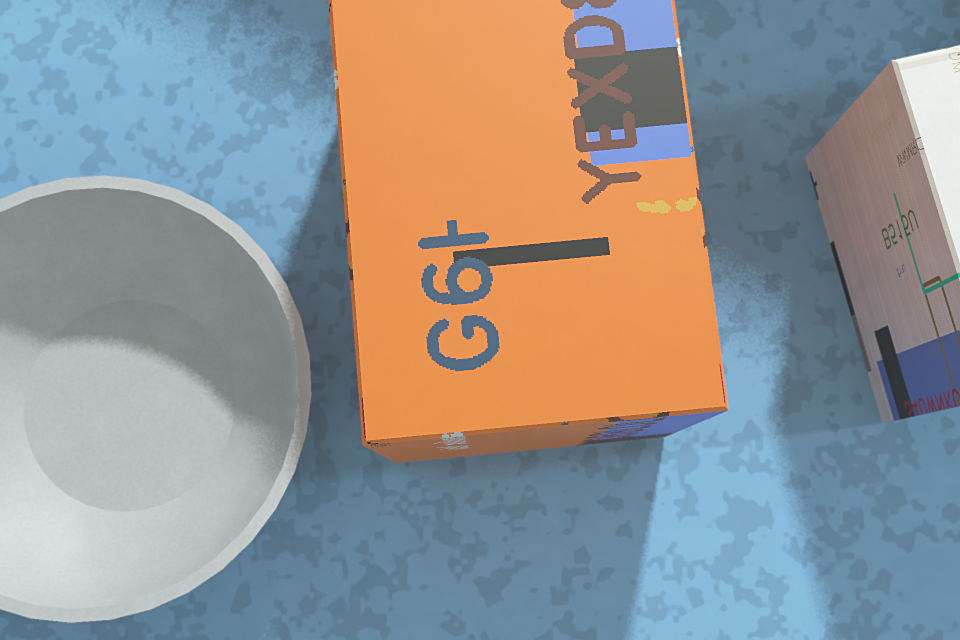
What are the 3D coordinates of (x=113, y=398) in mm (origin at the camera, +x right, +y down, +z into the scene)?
(-95, 20, 292)

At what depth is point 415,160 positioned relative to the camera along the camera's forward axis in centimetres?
22.3

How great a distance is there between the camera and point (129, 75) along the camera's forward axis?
311 mm

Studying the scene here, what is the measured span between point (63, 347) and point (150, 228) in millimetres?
41

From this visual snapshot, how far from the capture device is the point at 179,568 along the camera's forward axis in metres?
0.266

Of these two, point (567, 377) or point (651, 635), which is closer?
point (567, 377)

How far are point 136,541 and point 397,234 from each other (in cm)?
11.7

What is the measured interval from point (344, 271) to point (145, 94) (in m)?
0.075

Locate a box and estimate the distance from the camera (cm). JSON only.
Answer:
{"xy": [522, 225], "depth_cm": 22.1}

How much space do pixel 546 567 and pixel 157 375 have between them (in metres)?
0.113

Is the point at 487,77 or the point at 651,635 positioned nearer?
the point at 487,77

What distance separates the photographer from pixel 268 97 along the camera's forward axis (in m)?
0.309

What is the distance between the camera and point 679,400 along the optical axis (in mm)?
214

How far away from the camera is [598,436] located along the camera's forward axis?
0.854 feet

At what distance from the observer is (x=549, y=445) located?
279 millimetres

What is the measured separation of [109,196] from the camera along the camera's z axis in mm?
274

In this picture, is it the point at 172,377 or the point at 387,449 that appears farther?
the point at 172,377

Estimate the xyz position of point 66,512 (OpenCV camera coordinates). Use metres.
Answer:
(-0.105, 0.049, 0.284)
